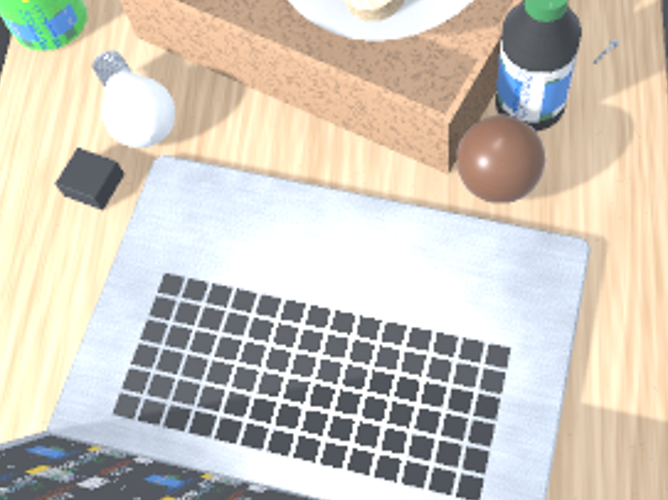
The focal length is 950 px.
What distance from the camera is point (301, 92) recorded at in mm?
756

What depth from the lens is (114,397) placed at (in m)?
0.68

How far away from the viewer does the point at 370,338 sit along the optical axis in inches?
26.81

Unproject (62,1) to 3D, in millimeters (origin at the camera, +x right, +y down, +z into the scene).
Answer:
(-221, -204, 795)

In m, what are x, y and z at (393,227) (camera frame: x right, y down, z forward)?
(0.045, -0.017, 0.717)

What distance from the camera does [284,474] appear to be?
0.65 m

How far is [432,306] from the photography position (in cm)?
68.7

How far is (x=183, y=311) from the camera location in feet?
2.31

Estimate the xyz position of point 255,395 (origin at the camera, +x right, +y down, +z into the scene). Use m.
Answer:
(-0.055, 0.103, 0.673)

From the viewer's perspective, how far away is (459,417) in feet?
2.13

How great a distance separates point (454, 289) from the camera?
2.268 ft

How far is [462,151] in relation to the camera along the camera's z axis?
0.70 m
